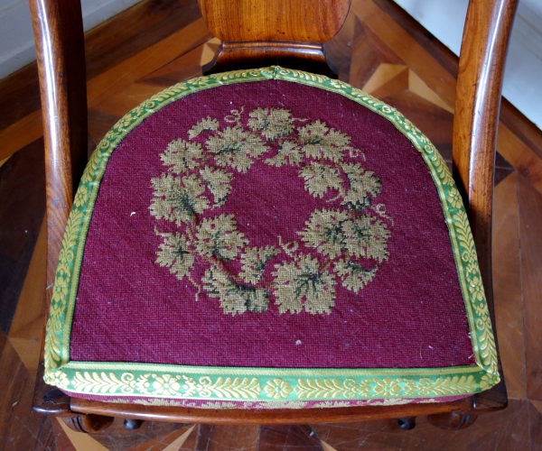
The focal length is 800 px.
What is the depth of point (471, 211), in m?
0.882
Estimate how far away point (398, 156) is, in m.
0.884
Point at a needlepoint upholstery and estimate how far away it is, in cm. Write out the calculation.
Location: (269, 254)
Edge pixels: (63, 247), (475, 265)
Size in pixels = √((475 - 63)² + (265 - 247)²) = 412 px
Actual size ≈ 42.4 cm
Distance from the camera = focal length × actual size / size in pixels = 800 × 42.4 / 412 = 82.3 cm
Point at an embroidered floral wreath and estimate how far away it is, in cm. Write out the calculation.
Location: (226, 243)
Edge pixels: (152, 179), (385, 247)
Size in pixels = √((385 - 152)² + (247 - 179)²) = 243 px
Actual size ≈ 25.7 cm
Distance from the camera = focal length × actual size / size in pixels = 800 × 25.7 / 243 = 84.6 cm
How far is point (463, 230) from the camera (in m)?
0.849
